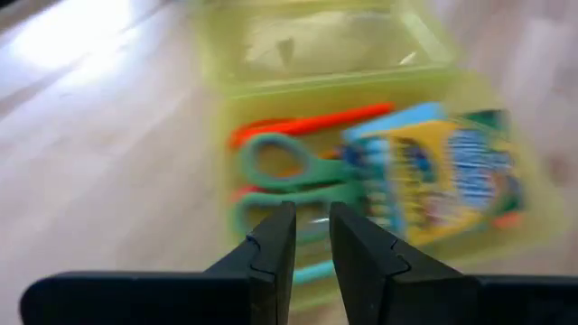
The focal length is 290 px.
Estimate the depth separation of the orange marker at (316, 123) relative to the yellow crayon box at (452, 177). I need it in m. Answer: 0.038 m
Check if the spot at (380, 158) is closer to camera than the spot at (228, 50). Reply YES or NO. Answer: YES
Is the spot at (368, 299) or is the spot at (307, 192) the farther one from the camera? Answer: The spot at (307, 192)
So how far is the orange marker at (316, 123) from the yellow crayon box at (452, 177) (m)? Answer: 0.106 m
Which one is more in the foreground, the spot at (462, 32) or the spot at (440, 175)? Answer: The spot at (440, 175)
Quick one: depth of the spot at (357, 172) (m)? Answer: 0.208 m
Report the point-to-point distance between the spot at (228, 50) and the spot at (368, 299). I need it in m. Answer: 0.259 m
